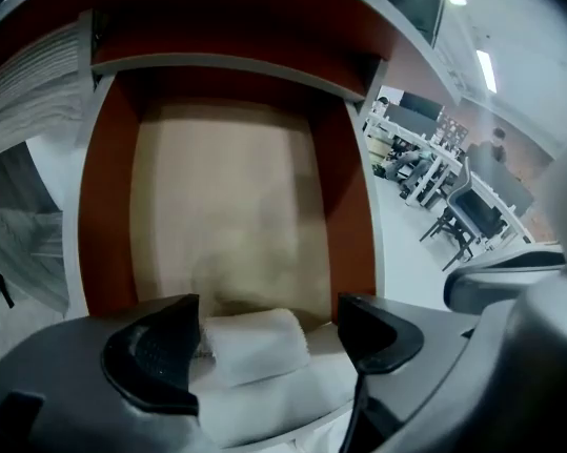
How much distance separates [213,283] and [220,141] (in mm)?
120

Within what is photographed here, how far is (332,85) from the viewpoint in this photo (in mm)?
92

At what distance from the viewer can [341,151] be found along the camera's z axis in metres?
0.126

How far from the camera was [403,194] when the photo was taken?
1.785 meters

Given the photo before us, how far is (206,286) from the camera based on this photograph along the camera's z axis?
0.366 ft

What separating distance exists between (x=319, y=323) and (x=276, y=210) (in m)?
0.124

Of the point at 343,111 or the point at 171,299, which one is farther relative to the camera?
the point at 343,111

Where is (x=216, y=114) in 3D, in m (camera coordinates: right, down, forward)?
(-0.062, -0.106, 0.118)

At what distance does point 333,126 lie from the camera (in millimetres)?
128

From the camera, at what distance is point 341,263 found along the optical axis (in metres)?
0.142

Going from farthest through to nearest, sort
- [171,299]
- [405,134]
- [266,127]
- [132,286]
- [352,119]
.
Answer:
[405,134]
[266,127]
[352,119]
[132,286]
[171,299]

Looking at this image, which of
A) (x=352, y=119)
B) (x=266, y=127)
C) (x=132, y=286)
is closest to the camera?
(x=132, y=286)

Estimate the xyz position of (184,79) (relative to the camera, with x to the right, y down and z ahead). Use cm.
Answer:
(-8.4, -12.9, 8.8)

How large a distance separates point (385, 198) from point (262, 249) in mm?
1991

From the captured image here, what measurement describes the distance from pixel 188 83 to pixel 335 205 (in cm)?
17.8

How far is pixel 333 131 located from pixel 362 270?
0.124 m

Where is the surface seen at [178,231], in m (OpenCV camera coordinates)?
(-0.079, 0.005, 0.105)

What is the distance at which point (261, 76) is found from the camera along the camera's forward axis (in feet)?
0.341

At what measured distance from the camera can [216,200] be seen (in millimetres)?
117

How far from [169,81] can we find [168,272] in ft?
0.543

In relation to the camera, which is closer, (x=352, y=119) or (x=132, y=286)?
(x=132, y=286)

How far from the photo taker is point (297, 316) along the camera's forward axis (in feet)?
0.464

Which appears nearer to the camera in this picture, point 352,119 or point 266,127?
point 352,119
